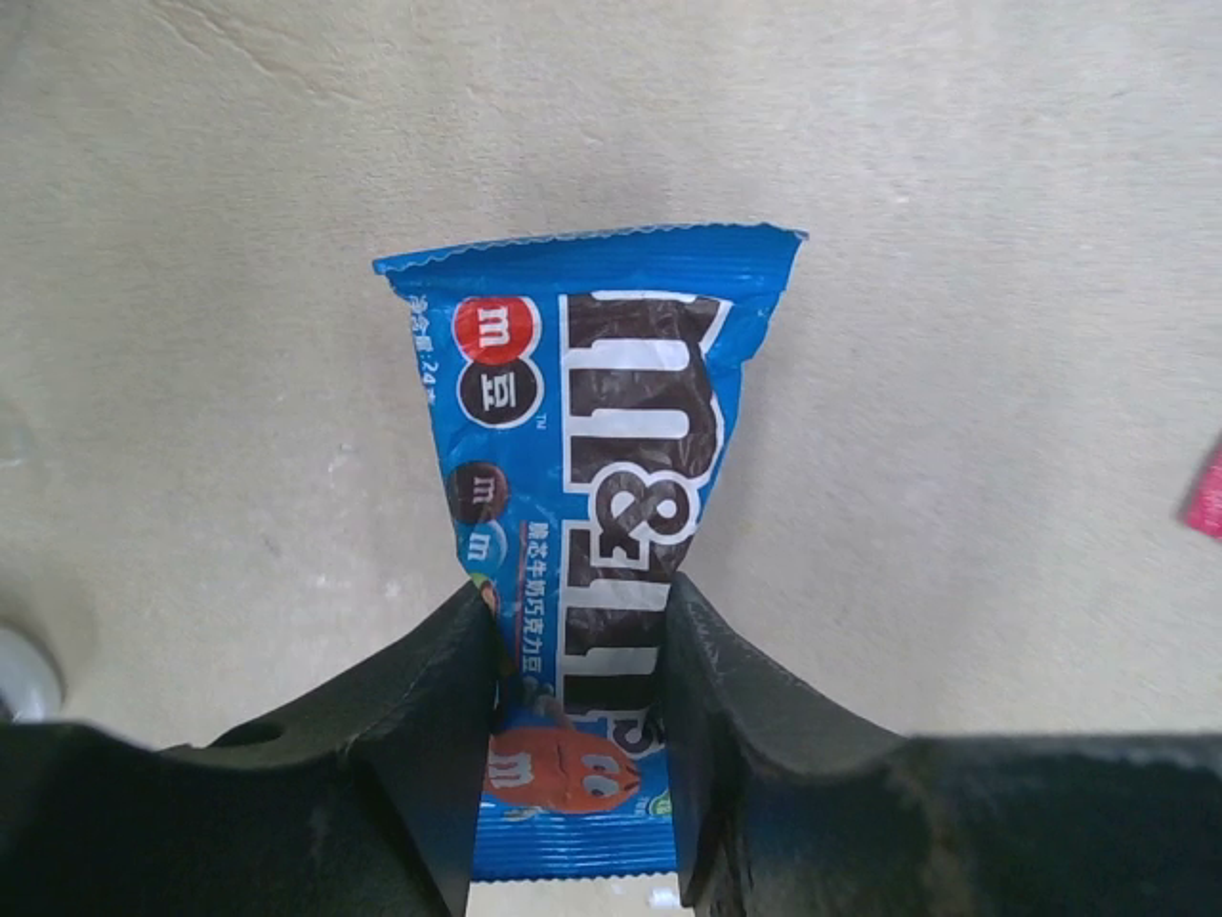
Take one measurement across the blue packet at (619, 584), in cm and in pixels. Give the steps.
Actual span ≈ 11.1 cm
Opposite edges: (587, 234), (646, 872)
Span in pixels = √((646 − 587)² + (872 − 234)²) = 641 px
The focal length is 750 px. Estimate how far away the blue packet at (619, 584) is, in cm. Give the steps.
Distance from the camera = focal length × actual span ÷ span in pixels = 750 × 11.1 ÷ 641 = 13.0 cm
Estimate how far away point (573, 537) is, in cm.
12.3
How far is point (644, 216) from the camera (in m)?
0.152
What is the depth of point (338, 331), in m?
0.155
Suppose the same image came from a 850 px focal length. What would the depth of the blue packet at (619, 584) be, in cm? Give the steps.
Distance from the camera = focal length × actual span ÷ span in pixels = 850 × 11.1 ÷ 641 = 14.7 cm
